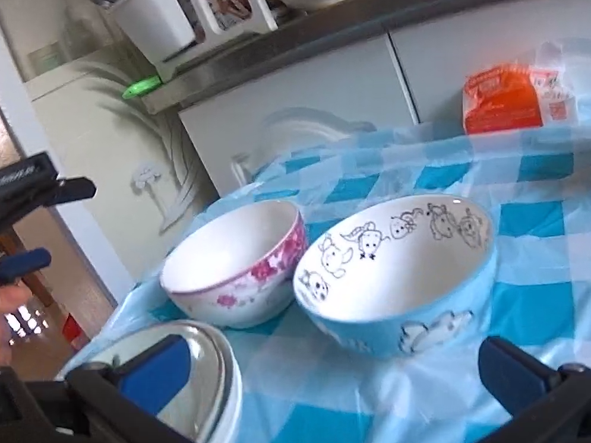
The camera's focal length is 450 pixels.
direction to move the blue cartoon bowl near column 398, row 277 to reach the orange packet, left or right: right
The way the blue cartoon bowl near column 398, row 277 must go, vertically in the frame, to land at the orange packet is up.
